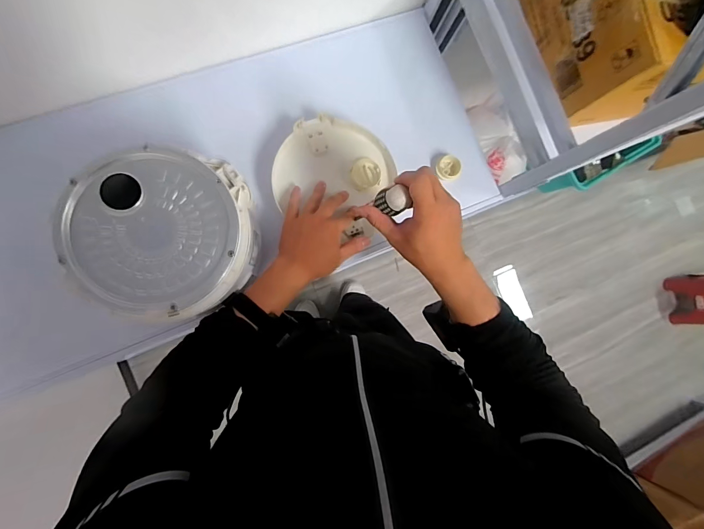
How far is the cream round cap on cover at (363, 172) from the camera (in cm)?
59.0
